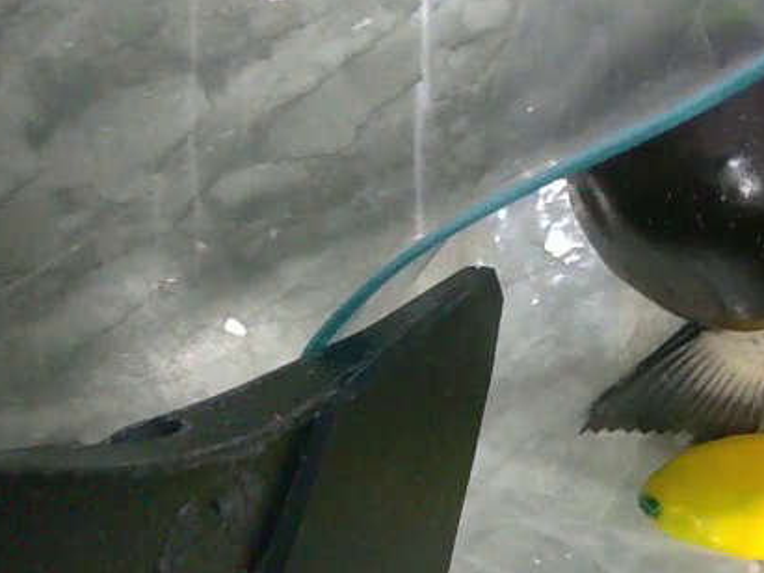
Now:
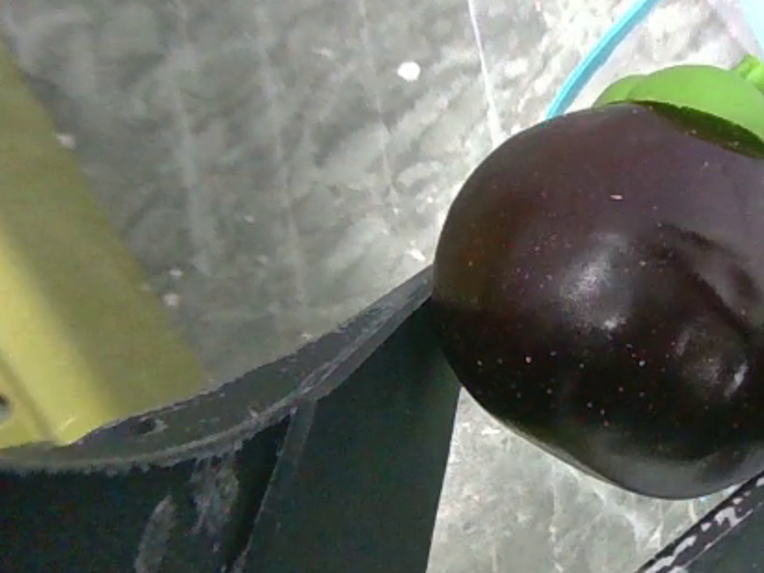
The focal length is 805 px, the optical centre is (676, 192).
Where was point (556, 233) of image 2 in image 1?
moved
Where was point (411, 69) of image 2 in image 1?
out of view
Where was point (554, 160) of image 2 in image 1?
moved
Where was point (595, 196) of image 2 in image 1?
moved
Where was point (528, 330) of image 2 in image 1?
moved
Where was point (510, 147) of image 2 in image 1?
moved
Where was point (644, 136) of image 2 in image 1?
moved
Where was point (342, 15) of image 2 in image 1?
out of view
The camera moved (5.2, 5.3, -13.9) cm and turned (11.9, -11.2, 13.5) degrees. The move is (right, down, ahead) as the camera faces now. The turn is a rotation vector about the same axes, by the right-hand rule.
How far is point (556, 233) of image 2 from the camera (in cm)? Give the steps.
Same point in image 1: it moved, so can't triangulate
Depth ≈ 10.7 cm
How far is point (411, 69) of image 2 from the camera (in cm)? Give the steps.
Same point in image 1: out of view, so can't triangulate
Depth ≈ 29.8 cm
